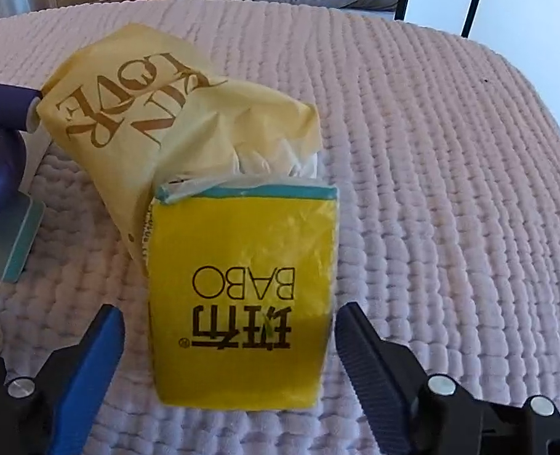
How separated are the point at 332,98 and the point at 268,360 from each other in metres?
0.161

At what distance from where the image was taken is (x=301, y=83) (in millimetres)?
223

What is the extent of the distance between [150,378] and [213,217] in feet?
0.212

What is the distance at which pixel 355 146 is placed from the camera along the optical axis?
7.64 inches

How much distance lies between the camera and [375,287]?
0.148m

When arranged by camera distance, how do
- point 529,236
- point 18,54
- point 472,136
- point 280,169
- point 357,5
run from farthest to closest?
point 357,5 → point 18,54 → point 472,136 → point 529,236 → point 280,169

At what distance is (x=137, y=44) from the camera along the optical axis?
0.126m

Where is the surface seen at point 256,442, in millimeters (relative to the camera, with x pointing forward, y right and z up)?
(112, -6, -71)

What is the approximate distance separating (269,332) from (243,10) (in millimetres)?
275

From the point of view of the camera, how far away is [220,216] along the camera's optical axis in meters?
0.103

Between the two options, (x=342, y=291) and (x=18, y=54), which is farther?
(x=18, y=54)

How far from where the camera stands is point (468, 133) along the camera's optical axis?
21.0 cm

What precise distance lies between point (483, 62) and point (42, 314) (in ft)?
1.155

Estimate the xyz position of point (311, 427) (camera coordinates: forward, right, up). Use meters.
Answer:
(0.116, 0.012, -0.068)

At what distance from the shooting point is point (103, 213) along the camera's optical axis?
0.158m

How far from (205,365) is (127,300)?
1.93 inches

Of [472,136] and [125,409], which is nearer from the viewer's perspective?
[125,409]

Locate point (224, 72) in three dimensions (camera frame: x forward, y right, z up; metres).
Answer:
(0.225, -0.034, 0.098)

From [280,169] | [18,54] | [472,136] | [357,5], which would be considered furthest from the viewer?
[357,5]

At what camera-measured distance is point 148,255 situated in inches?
4.10

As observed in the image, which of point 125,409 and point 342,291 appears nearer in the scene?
point 125,409

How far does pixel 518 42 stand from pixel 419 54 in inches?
34.76

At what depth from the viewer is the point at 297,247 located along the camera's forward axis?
0.106 meters
